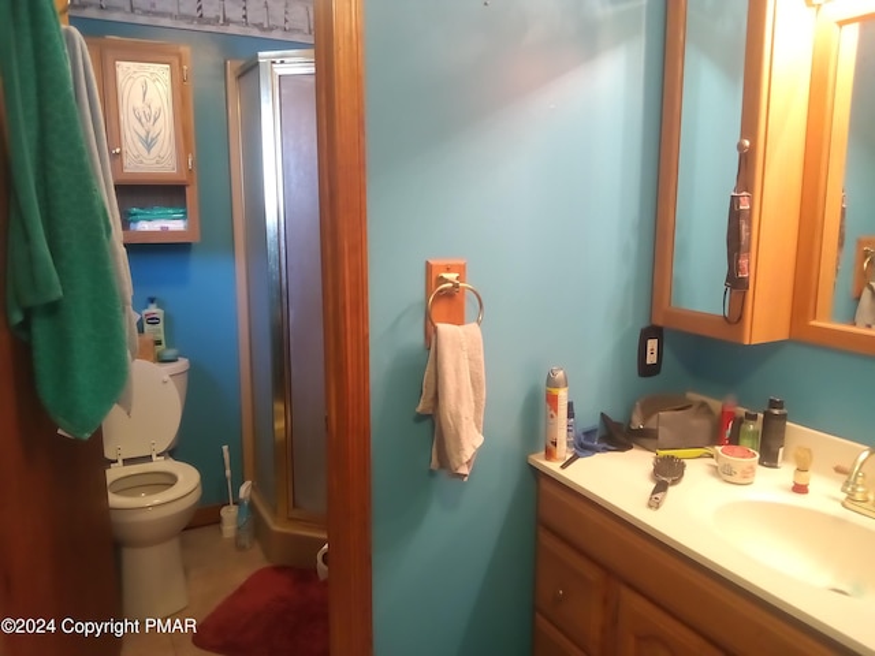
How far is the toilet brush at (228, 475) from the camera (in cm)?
281.8
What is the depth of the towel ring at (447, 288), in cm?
137.2
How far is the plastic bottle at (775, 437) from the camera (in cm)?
147.8
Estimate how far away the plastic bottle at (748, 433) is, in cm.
154.6
